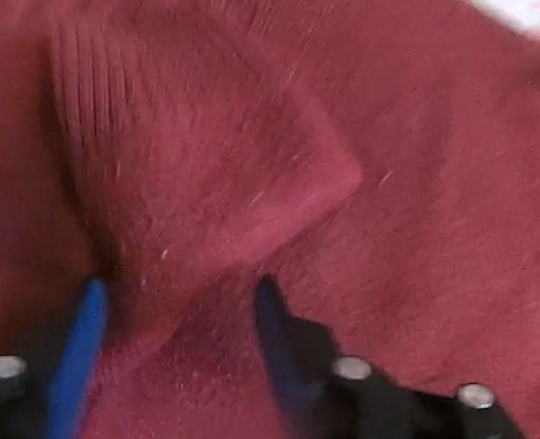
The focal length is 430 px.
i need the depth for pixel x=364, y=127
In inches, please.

About 6.6 in.

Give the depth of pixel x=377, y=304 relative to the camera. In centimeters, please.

Pixel x=377, y=304 sits about 15.4 cm away.

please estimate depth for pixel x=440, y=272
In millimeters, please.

156 mm from the camera.

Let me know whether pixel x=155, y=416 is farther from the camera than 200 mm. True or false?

False

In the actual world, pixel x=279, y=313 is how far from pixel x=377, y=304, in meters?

About 0.063 m.

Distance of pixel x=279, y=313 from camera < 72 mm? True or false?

False

